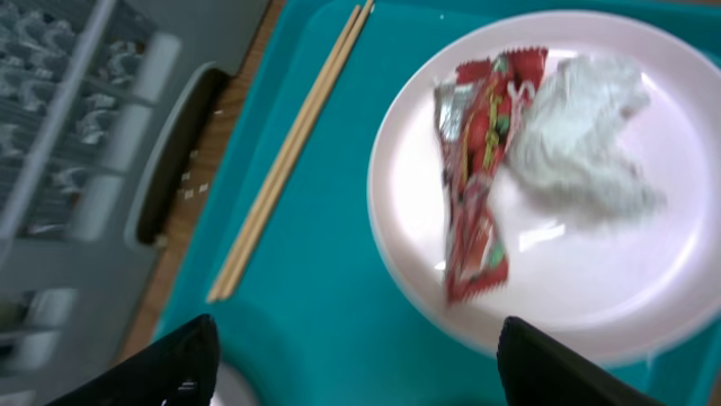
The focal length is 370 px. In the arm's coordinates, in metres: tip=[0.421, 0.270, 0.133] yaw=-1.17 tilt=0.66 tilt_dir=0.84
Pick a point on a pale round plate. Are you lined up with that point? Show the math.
Pale round plate: at (631, 282)
Going straight down, the gripper lands at: (421, 296)
Gap right in the image ≈ 0.103 m
Gap up in the image ≈ 0.009 m
Image right, in the arm's axes = (cos(yaw), sin(yaw)) = (cos(-1.17), sin(-1.17)) = (0.390, -0.921)
Image up, in the arm's axes = (-sin(yaw), cos(yaw)) = (0.921, 0.390)
Move = gap right · image right + gap up · image up = 0.103 · (0.390, -0.921) + 0.009 · (0.921, 0.390) = (0.048, -0.091) m
New position = tip + move = (0.421, 0.270) + (0.048, -0.091) = (0.469, 0.179) m
Distance to move = √(0.048² + (-0.091)²) = 0.103 m
Lined up (within 0.02 m)? 0.103 ≥ 0.02, so no
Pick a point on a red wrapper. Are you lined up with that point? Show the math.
Red wrapper: at (479, 169)
Going straight down, the gripper lands at: (421, 296)
Gap right in the image ≈ 0.033 m
Gap up in the image ≈ 0.066 m
Image right, in the arm's axes = (cos(yaw), sin(yaw)) = (cos(-1.17), sin(-1.17)) = (0.390, -0.921)
Image up, in the arm's axes = (-sin(yaw), cos(yaw)) = (0.921, 0.390)
Move = gap right · image right + gap up · image up = 0.033 · (0.390, -0.921) + 0.066 · (0.921, 0.390) = (0.074, -0.005) m
New position = tip + move = (0.421, 0.270) + (0.074, -0.005) = (0.495, 0.265) m
Distance to move = √(0.074² + (-0.005)²) = 0.074 m
Lined up (within 0.02 m)? 0.074 ≥ 0.02, so no
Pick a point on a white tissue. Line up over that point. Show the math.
White tissue: at (586, 135)
Going straight down, the gripper lands at: (421, 296)
Gap right in the image ≈ 0.089 m
Gap up in the image ≈ 0.085 m
Image right, in the arm's axes = (cos(yaw), sin(yaw)) = (cos(-1.17), sin(-1.17)) = (0.390, -0.921)
Image up, in the arm's axes = (-sin(yaw), cos(yaw)) = (0.921, 0.390)
Move = gap right · image right + gap up · image up = 0.089 · (0.390, -0.921) + 0.085 · (0.921, 0.390) = (0.113, -0.049) m
New position = tip + move = (0.421, 0.270) + (0.113, -0.049) = (0.534, 0.221) m
Distance to move = √(0.113² + (-0.049)²) = 0.123 m
Lined up to begin with (within 0.02 m)? 0.123 ≥ 0.02, so no
